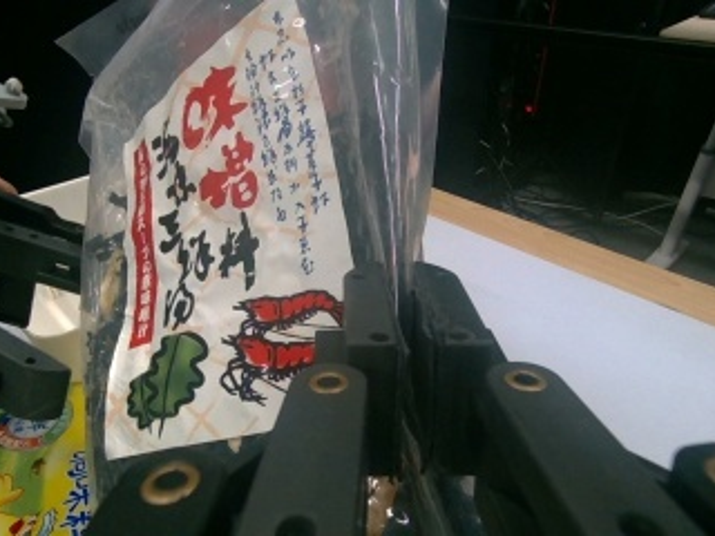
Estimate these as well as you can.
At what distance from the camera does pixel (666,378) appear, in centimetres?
33.7 centimeters.
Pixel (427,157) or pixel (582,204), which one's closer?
Pixel (427,157).
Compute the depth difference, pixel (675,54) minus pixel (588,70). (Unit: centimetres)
-70.4 centimeters.
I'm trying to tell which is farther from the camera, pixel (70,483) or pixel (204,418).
Pixel (70,483).
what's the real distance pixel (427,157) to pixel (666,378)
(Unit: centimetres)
31.9 centimeters.
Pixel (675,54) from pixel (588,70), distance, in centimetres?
76.3 centimeters.
